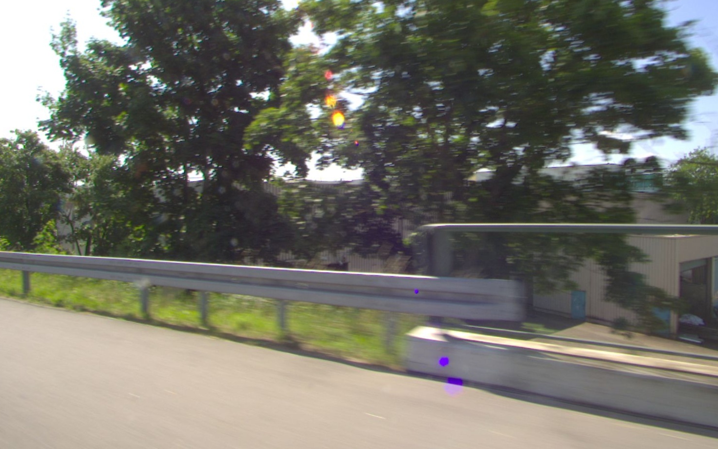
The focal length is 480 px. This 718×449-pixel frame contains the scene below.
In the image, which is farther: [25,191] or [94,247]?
[94,247]

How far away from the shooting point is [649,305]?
9.24 meters

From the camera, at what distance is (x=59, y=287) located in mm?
9340

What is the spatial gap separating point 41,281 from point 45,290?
3.02ft

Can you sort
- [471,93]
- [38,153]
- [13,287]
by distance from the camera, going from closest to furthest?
[471,93], [13,287], [38,153]

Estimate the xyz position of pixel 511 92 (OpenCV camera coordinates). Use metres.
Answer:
(1.94, -1.61, 5.94)

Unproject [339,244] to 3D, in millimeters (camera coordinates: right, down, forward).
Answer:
(-431, 429, 11046)

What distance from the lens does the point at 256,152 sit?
1392cm

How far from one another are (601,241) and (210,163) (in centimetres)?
1097

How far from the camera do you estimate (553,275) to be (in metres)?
10.5

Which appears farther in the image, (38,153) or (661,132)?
(38,153)

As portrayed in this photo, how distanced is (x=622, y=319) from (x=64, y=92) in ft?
106

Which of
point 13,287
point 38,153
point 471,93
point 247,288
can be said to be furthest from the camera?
point 38,153

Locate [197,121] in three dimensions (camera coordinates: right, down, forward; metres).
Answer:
(-4.99, -3.07, 15.05)

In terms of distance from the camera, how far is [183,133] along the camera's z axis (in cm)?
1421

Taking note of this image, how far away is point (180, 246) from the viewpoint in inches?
607

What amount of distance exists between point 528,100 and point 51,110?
12530 millimetres

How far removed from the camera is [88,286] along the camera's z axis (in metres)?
8.57

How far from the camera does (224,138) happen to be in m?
13.1

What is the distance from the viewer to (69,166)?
70.0 ft

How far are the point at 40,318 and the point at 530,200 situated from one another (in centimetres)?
773

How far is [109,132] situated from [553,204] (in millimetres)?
12190
